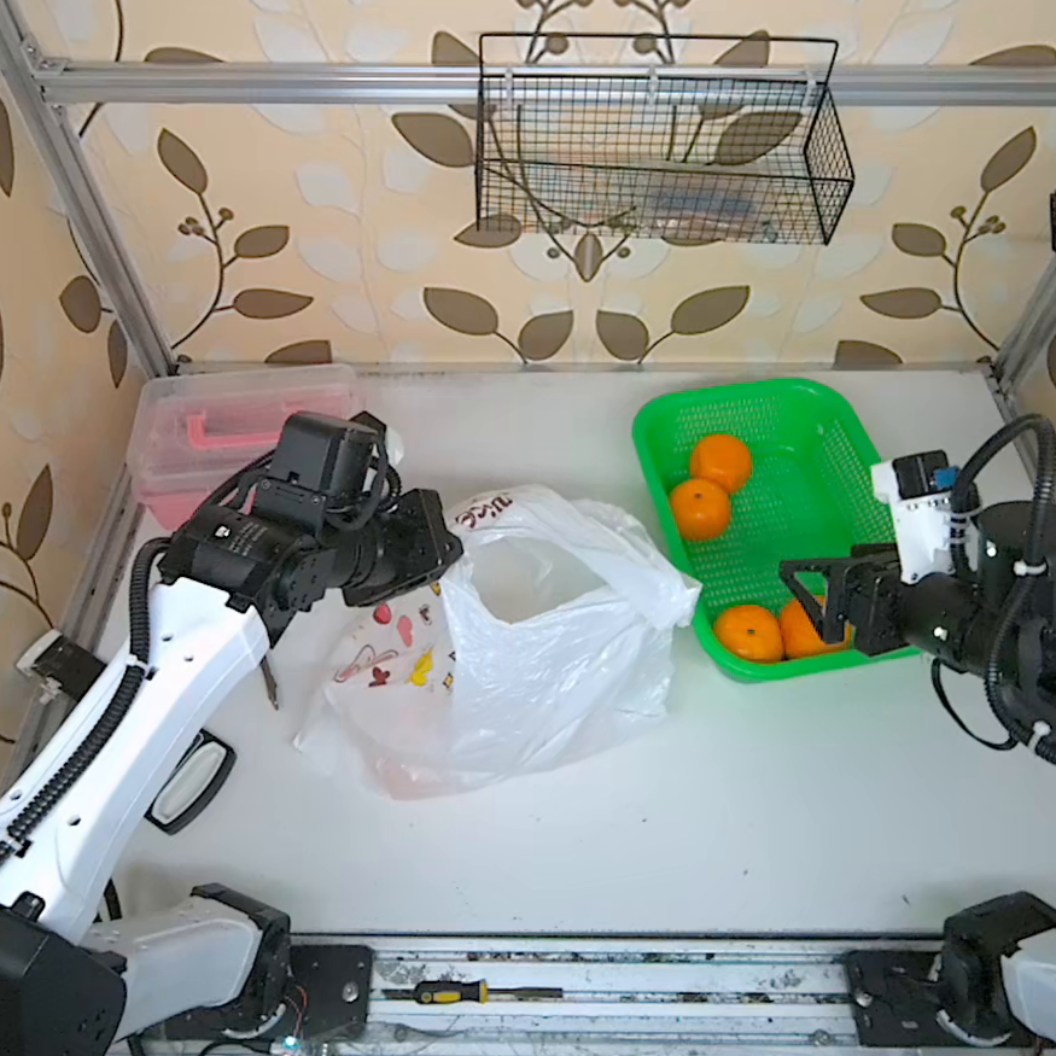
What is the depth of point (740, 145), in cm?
98.3
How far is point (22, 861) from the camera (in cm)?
40.6
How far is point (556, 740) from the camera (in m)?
0.762
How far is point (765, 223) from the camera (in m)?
0.889
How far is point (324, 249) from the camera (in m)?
1.126
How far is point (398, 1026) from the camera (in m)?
0.735
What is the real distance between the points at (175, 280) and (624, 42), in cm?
64.6
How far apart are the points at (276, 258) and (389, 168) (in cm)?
20.9
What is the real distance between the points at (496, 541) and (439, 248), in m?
0.494
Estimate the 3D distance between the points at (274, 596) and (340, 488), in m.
0.100
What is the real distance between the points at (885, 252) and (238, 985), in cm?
104.0
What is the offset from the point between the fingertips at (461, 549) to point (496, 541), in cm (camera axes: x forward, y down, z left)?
-1.2, -0.8, -3.1
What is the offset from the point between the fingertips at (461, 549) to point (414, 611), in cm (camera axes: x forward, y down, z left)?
6.4, 6.5, 4.9
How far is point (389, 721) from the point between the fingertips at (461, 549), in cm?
18.2
